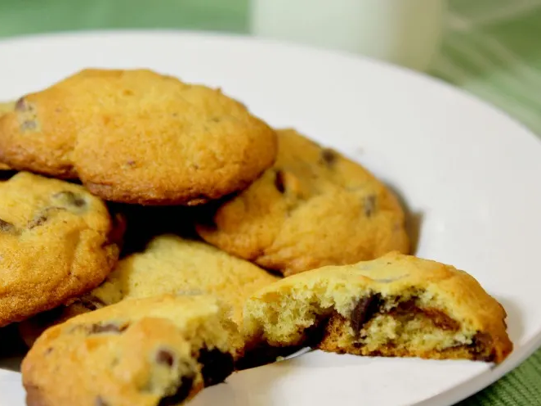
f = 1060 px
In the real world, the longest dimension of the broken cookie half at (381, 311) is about 5.6 cm.
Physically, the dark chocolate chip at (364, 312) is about 1.0 cm in length.
